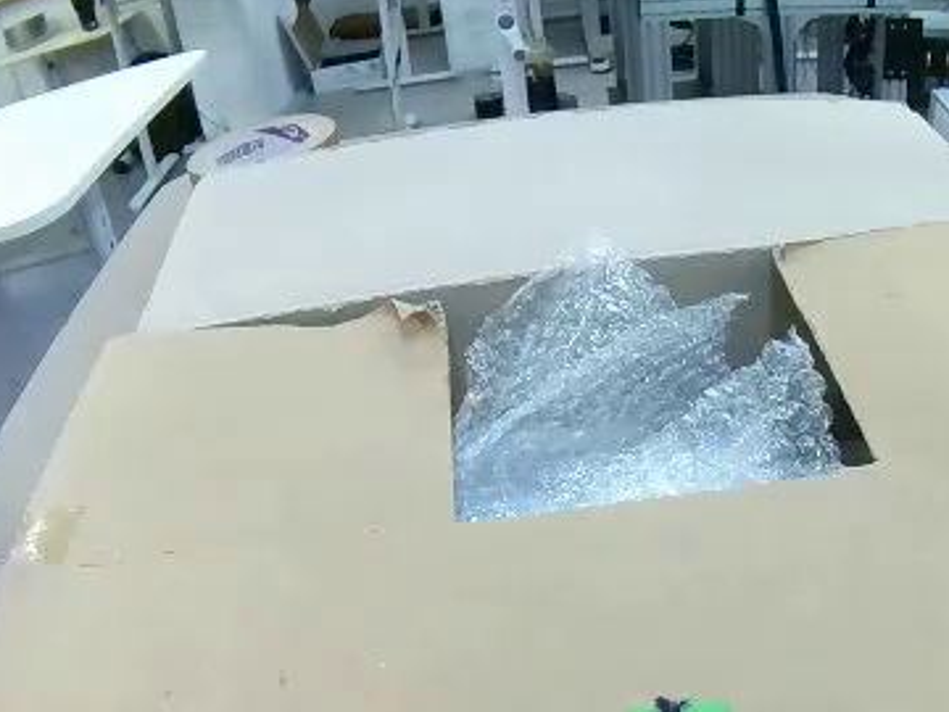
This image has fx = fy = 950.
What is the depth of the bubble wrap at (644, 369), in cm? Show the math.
Actual span ≈ 9.9 cm
Endpoints: (467, 393), (807, 348)
Apparent span = sqrt((807 - 467)^2 + (393 - 348)^2) = 343 px
Depth = focal length * actual span / apparent span = 950 * 9.9 / 343 = 27.4 cm
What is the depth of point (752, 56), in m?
2.215
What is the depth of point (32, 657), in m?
0.194
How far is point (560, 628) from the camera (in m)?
0.196
